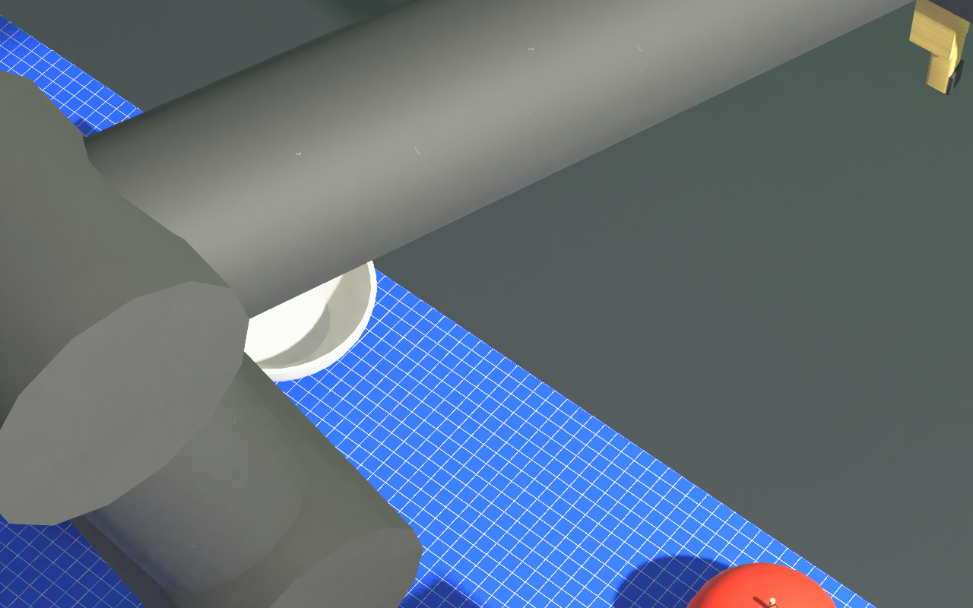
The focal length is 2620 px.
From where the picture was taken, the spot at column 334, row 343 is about 1.37 m away.
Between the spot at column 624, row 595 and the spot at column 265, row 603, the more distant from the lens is the spot at column 624, row 595.
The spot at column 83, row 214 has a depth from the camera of 0.84 m.
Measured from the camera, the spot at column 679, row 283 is 2.15 m away.
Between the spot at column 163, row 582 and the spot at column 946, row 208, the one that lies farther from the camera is the spot at column 946, row 208.
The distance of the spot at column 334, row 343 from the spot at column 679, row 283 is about 0.82 m.
